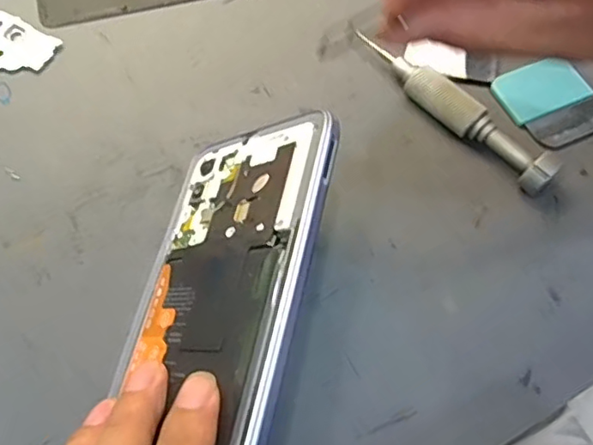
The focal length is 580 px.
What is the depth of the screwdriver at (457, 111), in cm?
25.2
